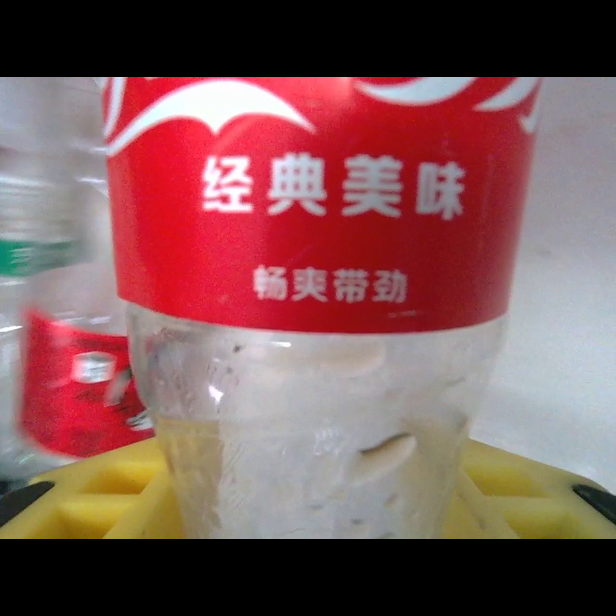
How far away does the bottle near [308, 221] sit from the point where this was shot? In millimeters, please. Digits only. 53
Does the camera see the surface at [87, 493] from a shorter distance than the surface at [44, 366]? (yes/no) yes
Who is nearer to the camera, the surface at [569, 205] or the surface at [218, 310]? surface at [218, 310]
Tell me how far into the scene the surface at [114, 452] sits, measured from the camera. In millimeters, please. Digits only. 75
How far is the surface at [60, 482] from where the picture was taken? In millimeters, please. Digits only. 64
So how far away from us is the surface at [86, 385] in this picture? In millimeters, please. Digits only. 140
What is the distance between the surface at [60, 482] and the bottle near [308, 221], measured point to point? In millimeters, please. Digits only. 60
